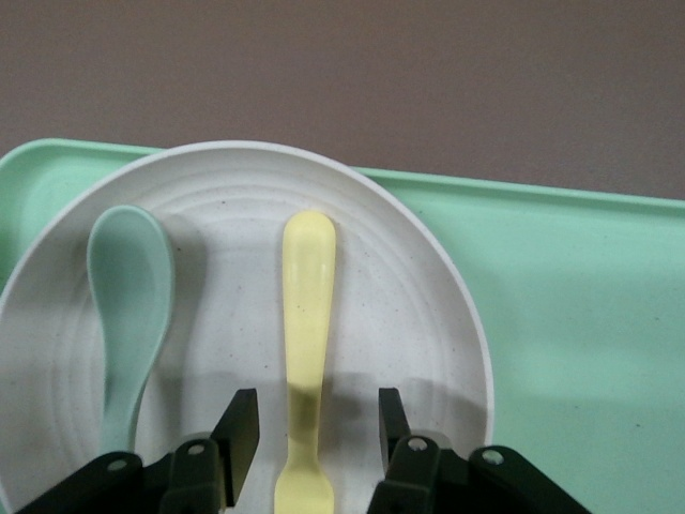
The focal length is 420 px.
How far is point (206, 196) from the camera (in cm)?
17.6
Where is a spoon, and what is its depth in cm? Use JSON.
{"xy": [130, 251], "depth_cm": 16.6}
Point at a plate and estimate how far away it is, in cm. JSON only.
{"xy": [225, 197], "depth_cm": 17.6}
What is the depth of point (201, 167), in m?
0.165
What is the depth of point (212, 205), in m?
0.178
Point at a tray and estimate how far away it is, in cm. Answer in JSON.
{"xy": [574, 275], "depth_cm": 17.8}
